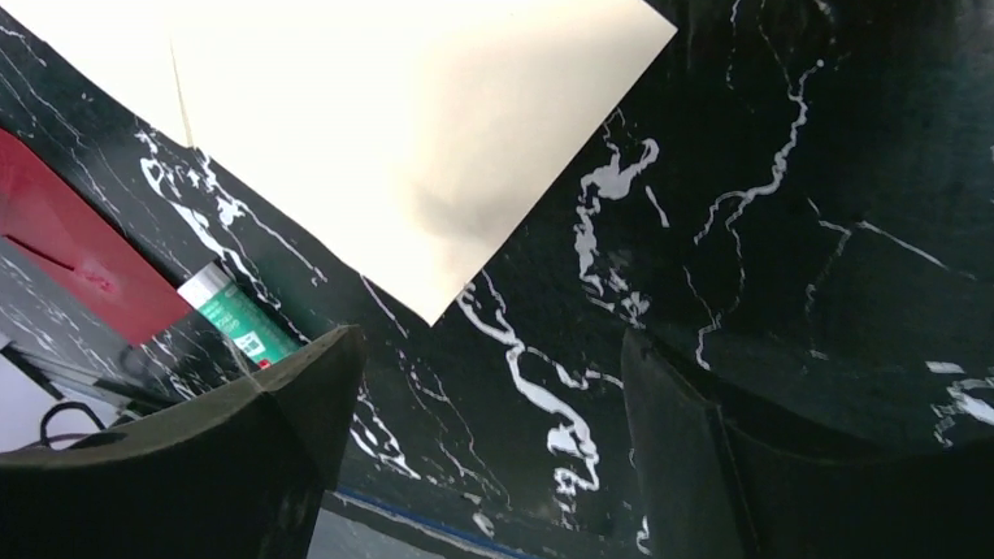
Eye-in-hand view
(1) how far is the red envelope located at (44,220) in front of gripper along the direction its pointing
I need it in inches. Return JSON.
Solution: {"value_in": 6}
(2) Approach-axis distance from fingertips to the green glue stick located at (208,291), please. I need it in inches. Return JSON.
Solution: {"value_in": 3}
(3) gripper to the red envelope located at (44,220): go left or go right? Return JSON.
Solution: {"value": "left"}
(4) How far to the side of the end effector does the green glue stick located at (208,291) lie in inches? Return JSON. Count right as positive.
Solution: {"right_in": -5}
